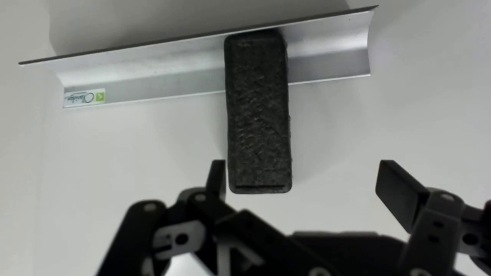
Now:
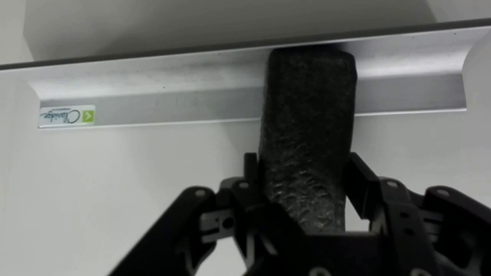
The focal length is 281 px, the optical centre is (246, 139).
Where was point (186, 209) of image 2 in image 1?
on the gripper
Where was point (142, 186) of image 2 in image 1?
[142, 146]
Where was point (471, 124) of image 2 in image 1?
[376, 85]
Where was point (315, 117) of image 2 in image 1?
[255, 82]
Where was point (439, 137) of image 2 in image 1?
[354, 96]
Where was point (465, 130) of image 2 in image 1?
[372, 89]
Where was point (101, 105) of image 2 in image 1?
[109, 88]
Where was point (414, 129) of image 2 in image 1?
[336, 91]
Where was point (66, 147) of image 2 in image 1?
[85, 122]
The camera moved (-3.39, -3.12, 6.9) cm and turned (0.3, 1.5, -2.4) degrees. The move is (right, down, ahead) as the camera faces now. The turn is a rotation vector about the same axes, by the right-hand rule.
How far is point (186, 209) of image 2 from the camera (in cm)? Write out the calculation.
Match in image 1: it moves with the camera, so can't triangulate
Depth by eye ≈ 10.6 cm
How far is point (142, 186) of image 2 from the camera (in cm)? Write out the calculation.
Match in image 1: (142, 146)
Lens distortion: small
With the camera's turn undone = (142, 146) rotated by (-0.3, -1.5, 2.4) degrees = (133, 143)
Disparity in y = 143 − 186 = -43 px
Pixels from centre = 143 − 139 = 4 px
Depth = (focal length × move down − pixels from centre × move ahead) / disparity = (281 × (-3.12) − 4 × 6.9) / (-43) = (-876.72 − 27.6) / (-43) = -904.32 / (-43) = 21.0 cm
